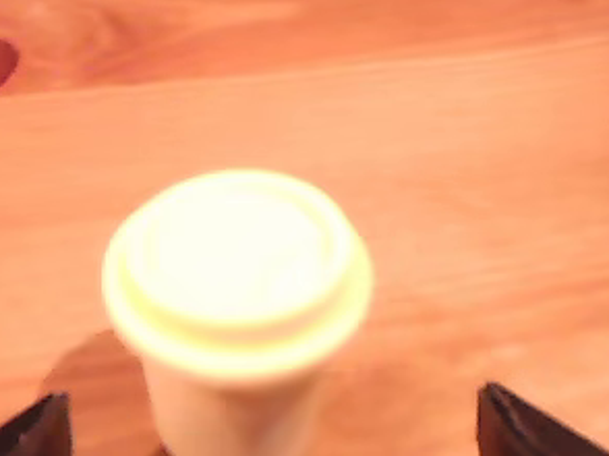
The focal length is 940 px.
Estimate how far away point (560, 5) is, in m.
0.255
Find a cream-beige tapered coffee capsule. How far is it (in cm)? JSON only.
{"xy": [237, 276], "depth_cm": 11.9}
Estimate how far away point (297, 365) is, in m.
0.117
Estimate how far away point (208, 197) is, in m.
0.131
